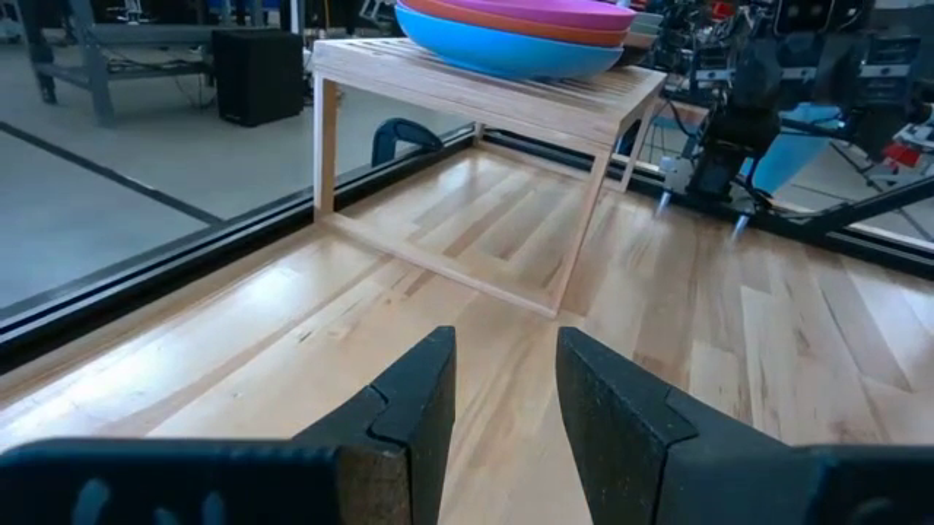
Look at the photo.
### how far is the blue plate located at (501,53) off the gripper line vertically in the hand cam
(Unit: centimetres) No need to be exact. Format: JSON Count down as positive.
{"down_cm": -8}

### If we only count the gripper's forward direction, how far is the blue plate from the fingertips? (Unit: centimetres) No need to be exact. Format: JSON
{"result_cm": 27}

